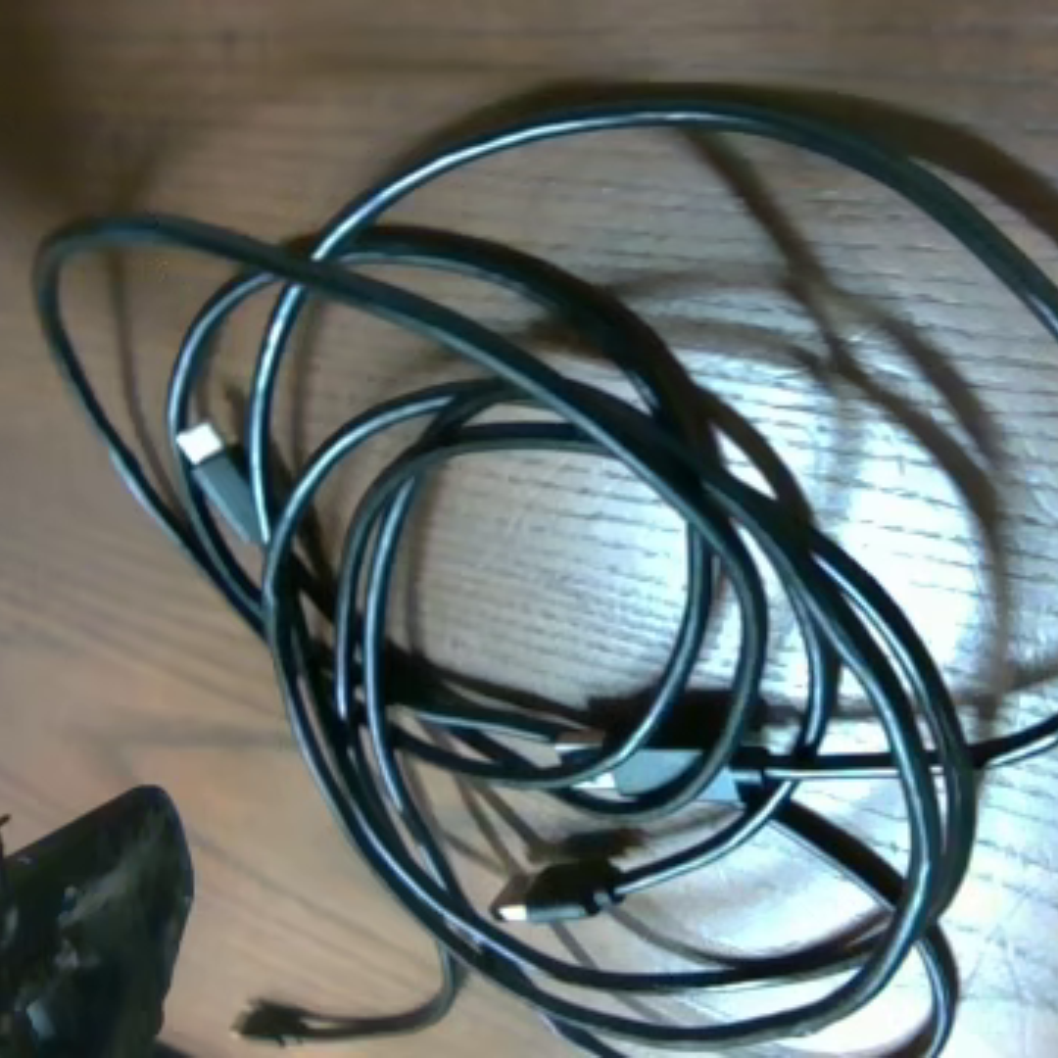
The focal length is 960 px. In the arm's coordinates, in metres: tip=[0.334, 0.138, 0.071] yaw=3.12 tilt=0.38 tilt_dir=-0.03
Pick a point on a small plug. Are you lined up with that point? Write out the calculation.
Small plug: pixel (568, 891)
Going straight down, the gripper lands at: (798, 585)
Gap right in the picture ≈ -0.048 m
Gap up in the picture ≈ -0.092 m
Picture right, in the arm's axes = (cos(yaw), sin(yaw)) = (cos(3.12), sin(3.12)) = (-1.000, 0.022)
Picture up, in the arm's axes = (-sin(yaw), cos(yaw)) = (-0.022, -1.000)
Move = gap right · picture right + gap up · picture up = -0.048 · (-1.000, 0.022) + (-0.092) · (-0.022, -1.000) = (0.050, 0.091) m
Goal = tip + move = (0.334, 0.138) + (0.050, 0.091) = (0.384, 0.229) m
Distance to move = √(0.050² + 0.091²) = 0.104 m
Lined up (within 0.02 m)? 0.104 ≥ 0.02, so no
